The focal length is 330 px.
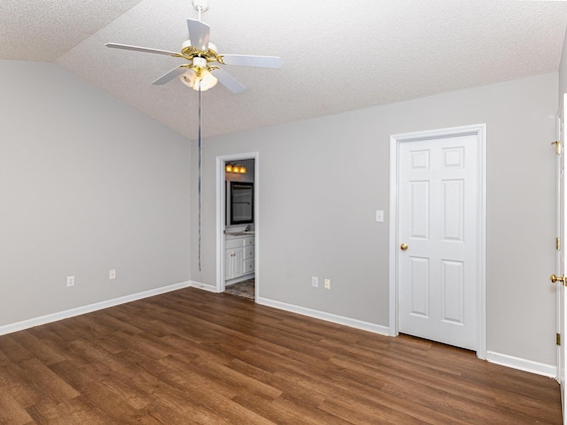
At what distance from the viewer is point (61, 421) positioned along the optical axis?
1996 millimetres

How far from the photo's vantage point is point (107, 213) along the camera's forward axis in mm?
4180

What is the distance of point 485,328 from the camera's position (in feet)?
9.38

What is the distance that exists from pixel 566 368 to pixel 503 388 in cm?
83

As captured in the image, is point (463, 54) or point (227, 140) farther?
point (227, 140)

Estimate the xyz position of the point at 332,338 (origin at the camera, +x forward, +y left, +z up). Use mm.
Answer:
(3291, -491, -1260)

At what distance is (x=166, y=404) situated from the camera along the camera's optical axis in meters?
2.19

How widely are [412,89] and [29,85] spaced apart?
3.96 m

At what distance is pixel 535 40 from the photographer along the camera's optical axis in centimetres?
225

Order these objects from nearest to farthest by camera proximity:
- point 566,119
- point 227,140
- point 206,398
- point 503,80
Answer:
point 566,119, point 206,398, point 503,80, point 227,140

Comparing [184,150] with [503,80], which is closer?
[503,80]

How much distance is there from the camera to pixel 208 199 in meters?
5.00

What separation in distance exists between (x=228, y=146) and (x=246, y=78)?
1.54 m

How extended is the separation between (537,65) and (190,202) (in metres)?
4.43

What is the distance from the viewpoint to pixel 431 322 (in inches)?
127

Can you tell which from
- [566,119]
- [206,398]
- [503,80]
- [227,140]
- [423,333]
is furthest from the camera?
[227,140]

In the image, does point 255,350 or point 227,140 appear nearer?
point 255,350

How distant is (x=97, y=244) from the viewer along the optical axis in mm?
4088

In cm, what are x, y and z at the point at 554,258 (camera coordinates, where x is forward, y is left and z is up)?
(257, -207, -35)

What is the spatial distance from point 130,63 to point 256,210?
2227 mm

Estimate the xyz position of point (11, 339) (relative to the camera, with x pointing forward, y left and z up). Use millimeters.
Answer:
(3159, 2680, -1253)

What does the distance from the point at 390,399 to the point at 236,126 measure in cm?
353

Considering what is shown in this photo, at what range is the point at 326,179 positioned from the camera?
3.78 meters
